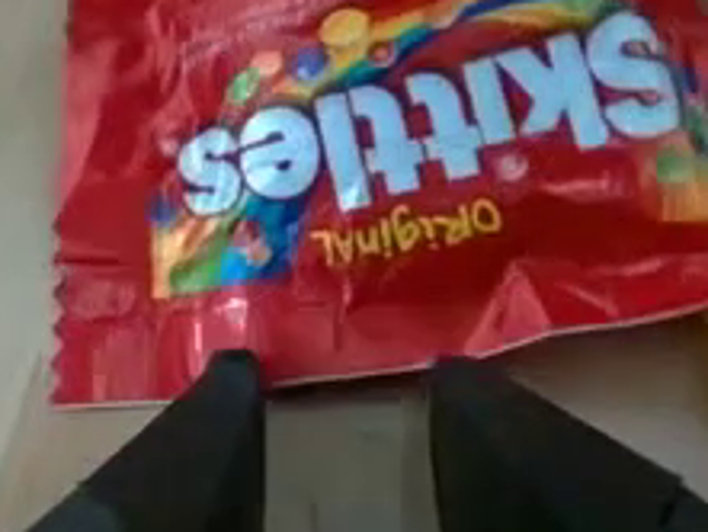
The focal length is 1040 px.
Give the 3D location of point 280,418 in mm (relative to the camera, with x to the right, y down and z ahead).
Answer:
(-8, 16, 111)

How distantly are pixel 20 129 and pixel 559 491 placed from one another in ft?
0.260

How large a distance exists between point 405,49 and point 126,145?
0.034 metres

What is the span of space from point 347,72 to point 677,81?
0.035 metres

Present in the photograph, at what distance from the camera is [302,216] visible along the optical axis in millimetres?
111

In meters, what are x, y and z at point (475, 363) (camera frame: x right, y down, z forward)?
(0.012, 0.010, 0.106)

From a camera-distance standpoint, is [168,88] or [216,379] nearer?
[216,379]

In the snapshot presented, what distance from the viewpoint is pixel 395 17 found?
11.5 centimetres

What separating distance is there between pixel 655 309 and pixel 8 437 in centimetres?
6.8

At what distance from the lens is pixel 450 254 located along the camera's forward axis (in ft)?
0.356

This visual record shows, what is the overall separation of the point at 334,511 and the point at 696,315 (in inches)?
1.78

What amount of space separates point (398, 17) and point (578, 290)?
0.116ft

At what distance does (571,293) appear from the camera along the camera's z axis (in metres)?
0.108

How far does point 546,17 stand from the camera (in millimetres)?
112

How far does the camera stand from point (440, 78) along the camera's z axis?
11.2cm

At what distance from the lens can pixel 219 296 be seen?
4.38 inches

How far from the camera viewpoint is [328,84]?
11.4 cm

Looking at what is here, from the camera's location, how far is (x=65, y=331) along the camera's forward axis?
0.370 feet

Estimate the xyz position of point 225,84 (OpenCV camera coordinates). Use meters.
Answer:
(-0.015, -0.021, 0.118)
